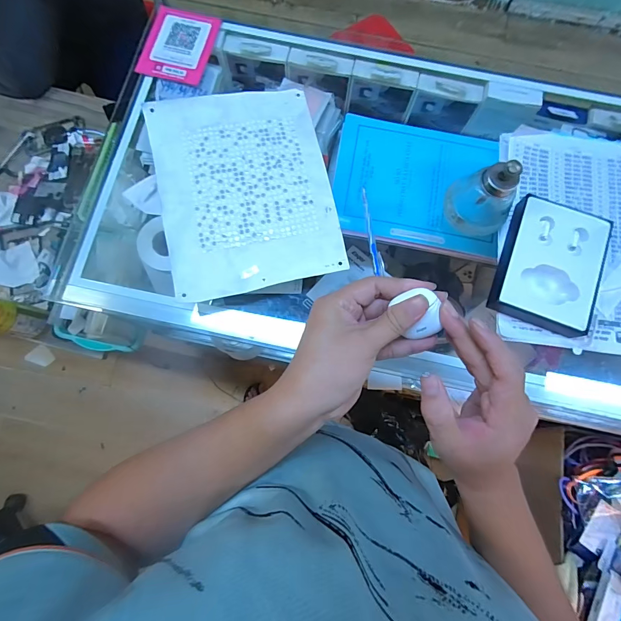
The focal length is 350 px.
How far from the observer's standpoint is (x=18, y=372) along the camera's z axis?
4.601 ft

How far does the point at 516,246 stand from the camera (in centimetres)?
43.1

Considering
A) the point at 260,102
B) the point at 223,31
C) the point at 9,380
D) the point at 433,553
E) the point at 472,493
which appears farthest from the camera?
the point at 9,380

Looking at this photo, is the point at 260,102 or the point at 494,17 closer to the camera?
the point at 260,102

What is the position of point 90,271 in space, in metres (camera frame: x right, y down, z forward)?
(-0.382, -0.069, 0.618)

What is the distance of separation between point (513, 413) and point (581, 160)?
0.42 metres

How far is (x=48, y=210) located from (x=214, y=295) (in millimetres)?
610

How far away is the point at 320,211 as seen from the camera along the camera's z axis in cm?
43.0

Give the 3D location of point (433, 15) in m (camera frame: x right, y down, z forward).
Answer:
(0.652, -1.567, 1.856)

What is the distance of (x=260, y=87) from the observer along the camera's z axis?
0.59m

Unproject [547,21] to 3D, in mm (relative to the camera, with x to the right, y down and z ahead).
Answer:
(1239, -1509, 1818)

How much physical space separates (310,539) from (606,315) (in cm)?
44.8

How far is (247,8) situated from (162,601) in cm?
234.0

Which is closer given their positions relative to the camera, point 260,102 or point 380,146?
point 260,102

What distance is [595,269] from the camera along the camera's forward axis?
1.399 feet

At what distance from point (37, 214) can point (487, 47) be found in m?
2.23

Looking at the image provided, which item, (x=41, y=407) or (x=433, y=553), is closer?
(x=433, y=553)

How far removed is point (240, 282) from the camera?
0.42 metres

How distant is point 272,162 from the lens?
1.447ft

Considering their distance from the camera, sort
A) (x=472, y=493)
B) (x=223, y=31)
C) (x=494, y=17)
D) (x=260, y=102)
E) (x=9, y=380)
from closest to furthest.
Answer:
(x=472, y=493)
(x=260, y=102)
(x=223, y=31)
(x=9, y=380)
(x=494, y=17)

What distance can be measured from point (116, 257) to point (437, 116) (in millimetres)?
612

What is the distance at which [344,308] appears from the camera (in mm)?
304

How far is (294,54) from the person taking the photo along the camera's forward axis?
21.27 inches
